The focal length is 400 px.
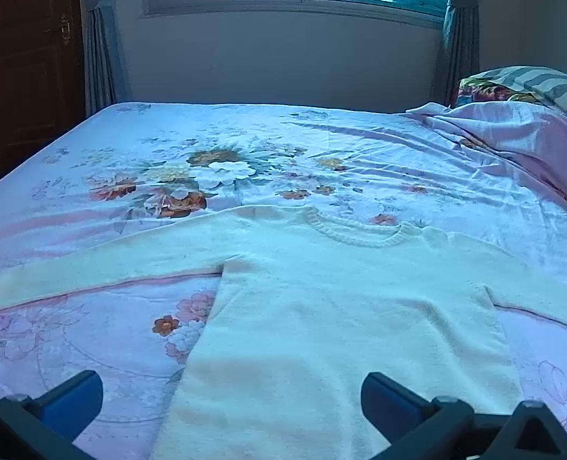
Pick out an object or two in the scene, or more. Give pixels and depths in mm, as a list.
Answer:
- dark door (25, 37): 1856 mm
- cream knit sweater (330, 325): 435 mm
- pink floral sheet (191, 186): 747 mm

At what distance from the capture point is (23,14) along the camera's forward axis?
177.8 cm

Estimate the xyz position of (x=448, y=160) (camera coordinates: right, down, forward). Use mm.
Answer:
(435, -190, 976)

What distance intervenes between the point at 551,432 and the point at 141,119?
4.407 ft

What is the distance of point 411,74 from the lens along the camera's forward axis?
1.975 meters

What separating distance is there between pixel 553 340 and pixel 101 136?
3.865ft

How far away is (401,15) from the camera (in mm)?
1868

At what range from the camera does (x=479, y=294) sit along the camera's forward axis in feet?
1.641

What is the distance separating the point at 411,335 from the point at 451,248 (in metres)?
0.229

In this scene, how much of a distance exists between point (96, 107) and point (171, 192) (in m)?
1.596

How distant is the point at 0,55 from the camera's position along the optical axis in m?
1.904

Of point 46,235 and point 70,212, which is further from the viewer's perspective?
point 70,212

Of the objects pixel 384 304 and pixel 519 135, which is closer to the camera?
pixel 384 304

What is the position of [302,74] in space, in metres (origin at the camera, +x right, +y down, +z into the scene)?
(0.116, -0.826, 1.998)

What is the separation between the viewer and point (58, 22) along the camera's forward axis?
1.822m

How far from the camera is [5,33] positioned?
72.23 inches

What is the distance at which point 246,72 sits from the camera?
2000mm

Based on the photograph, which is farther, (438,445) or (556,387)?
(556,387)
